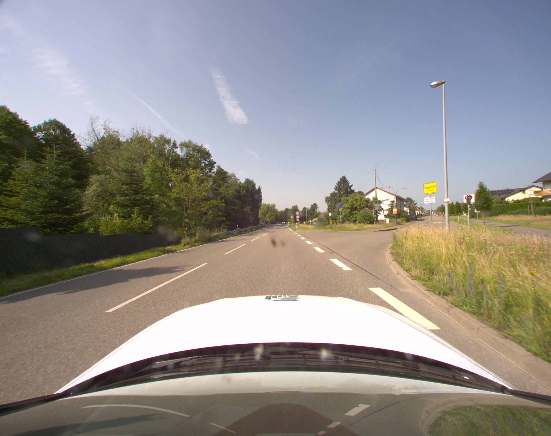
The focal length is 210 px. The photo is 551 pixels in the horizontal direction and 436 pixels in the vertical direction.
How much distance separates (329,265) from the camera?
20.9 ft

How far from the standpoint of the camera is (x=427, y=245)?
5916mm

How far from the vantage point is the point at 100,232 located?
1336 cm

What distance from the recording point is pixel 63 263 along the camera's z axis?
29.9ft

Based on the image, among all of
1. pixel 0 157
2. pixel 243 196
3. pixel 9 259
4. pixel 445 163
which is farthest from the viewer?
pixel 243 196

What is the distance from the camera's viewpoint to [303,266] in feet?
20.9

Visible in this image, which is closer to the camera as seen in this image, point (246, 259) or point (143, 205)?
point (246, 259)

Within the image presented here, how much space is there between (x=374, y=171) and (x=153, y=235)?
118ft

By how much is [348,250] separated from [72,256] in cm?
1243

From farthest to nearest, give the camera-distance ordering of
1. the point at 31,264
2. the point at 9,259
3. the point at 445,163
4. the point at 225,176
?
the point at 225,176 → the point at 445,163 → the point at 31,264 → the point at 9,259

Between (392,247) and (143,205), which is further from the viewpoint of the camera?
(143,205)

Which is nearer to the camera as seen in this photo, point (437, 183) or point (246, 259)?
point (246, 259)

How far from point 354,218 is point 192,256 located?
29.2 m

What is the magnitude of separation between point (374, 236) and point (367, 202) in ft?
62.7

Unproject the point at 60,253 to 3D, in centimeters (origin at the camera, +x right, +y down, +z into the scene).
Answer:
(-956, 157, 899)

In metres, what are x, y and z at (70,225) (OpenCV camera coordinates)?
(-10.42, 0.44, 10.30)

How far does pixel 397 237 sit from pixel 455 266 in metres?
3.69

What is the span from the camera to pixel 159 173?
70.2 feet

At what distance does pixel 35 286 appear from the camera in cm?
551

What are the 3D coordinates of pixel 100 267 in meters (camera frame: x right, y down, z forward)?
(-6.43, 1.78, 7.41)

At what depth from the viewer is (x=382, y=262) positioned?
6272 millimetres

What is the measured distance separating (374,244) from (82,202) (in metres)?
14.5

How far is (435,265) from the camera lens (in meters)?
4.75
